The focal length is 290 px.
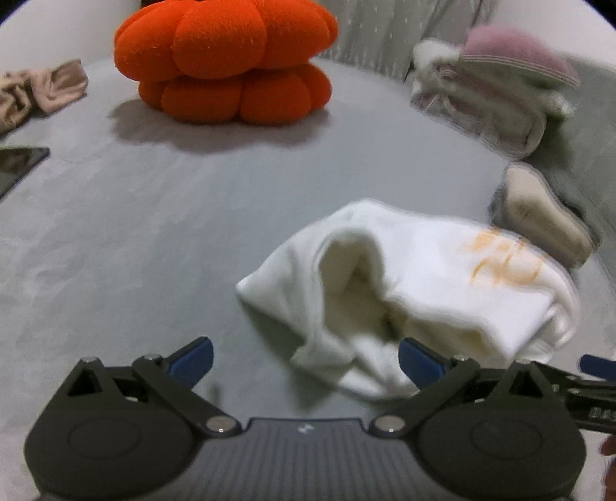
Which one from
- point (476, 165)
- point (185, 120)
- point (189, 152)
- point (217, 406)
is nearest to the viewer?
point (217, 406)

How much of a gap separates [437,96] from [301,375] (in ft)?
3.11

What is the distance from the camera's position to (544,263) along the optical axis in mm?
190

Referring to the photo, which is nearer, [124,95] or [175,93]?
[175,93]

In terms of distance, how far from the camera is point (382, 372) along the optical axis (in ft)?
0.59

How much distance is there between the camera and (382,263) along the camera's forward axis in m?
0.16

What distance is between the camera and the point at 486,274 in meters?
0.21

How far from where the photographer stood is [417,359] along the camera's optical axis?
11.7cm

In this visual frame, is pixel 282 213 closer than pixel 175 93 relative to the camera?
Yes

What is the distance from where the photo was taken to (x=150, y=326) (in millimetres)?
180

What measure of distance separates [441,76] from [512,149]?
1.154ft

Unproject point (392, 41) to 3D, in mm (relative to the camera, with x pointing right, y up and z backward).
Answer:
(656, 1726, -1580)

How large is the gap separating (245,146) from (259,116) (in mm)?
77

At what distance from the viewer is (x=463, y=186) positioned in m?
0.46

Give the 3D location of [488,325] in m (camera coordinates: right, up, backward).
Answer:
(0.091, -0.027, -0.120)

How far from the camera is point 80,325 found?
162mm

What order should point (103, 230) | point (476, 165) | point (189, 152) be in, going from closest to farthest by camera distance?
point (103, 230) → point (189, 152) → point (476, 165)

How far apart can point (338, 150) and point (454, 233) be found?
240mm

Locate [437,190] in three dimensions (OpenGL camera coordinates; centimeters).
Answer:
(20.9, 12.7, -41.0)

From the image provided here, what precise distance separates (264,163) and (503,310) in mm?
308

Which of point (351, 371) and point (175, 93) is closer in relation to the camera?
point (351, 371)

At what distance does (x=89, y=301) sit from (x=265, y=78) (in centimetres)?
38.2

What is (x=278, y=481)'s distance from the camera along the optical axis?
0.140ft
